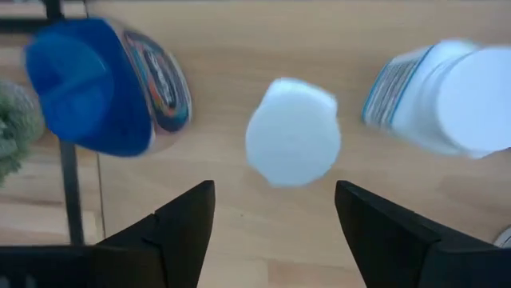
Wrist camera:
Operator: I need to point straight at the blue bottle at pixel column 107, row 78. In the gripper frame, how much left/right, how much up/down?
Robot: left by 7.2 cm / up by 4.4 cm
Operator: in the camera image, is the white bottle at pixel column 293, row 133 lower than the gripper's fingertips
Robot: no
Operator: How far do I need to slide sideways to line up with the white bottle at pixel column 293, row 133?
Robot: right by 0.6 cm
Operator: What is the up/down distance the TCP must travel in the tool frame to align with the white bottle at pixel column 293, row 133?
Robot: up by 2.3 cm
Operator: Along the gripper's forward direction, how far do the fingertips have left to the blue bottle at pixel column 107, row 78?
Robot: approximately 1.6 cm
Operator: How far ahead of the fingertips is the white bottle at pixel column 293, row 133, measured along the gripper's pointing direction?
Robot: approximately 0.5 cm
